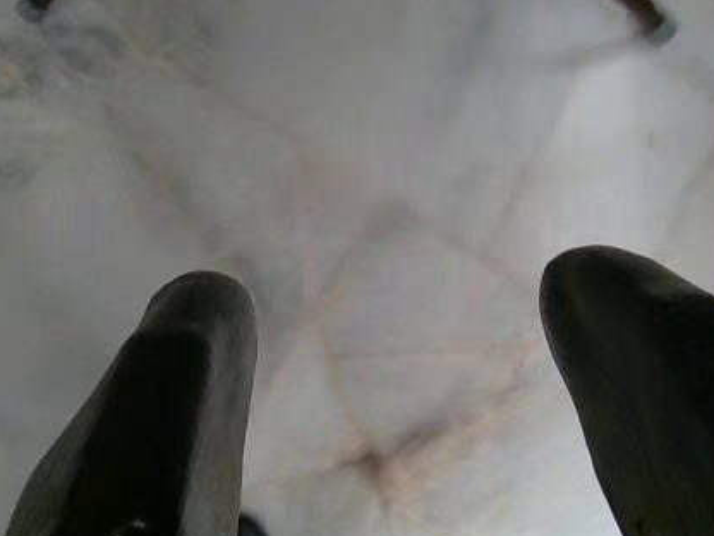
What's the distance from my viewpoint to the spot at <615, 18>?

Approximately 706 mm.

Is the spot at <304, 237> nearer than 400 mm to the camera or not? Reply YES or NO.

NO

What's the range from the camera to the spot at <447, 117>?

Roughly 682 mm.

